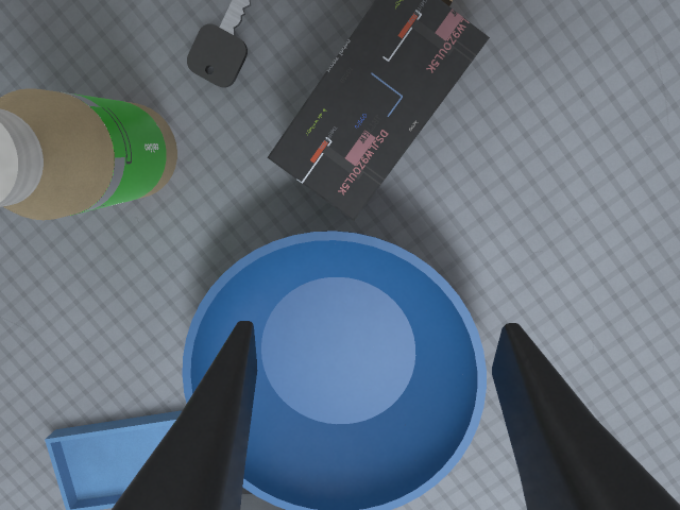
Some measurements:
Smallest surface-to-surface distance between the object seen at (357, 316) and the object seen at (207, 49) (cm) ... 7.8 centimetres
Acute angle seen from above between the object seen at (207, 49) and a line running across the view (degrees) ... 61 degrees
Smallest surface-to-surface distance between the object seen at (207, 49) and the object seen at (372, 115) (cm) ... 3.9 centimetres
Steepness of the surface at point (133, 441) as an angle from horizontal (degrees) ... 0 degrees
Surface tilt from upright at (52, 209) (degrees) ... 23 degrees
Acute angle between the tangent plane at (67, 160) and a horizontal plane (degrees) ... 67 degrees
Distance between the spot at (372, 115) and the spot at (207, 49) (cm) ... 9.5 centimetres
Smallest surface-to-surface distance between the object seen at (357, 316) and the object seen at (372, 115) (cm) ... 0.6 centimetres
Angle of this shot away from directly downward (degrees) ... 12 degrees
